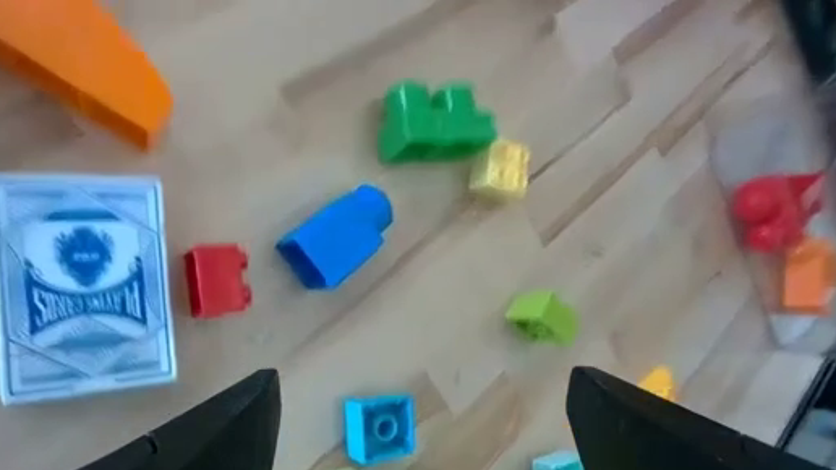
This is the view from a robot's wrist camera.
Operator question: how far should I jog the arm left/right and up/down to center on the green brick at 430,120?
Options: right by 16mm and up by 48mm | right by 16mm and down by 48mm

right by 16mm and up by 48mm

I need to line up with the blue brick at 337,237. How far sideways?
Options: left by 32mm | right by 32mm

left by 32mm

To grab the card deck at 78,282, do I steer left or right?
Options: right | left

left

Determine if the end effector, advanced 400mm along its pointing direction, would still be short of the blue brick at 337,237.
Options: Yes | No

No

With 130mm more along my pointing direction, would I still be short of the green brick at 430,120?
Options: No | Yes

Yes

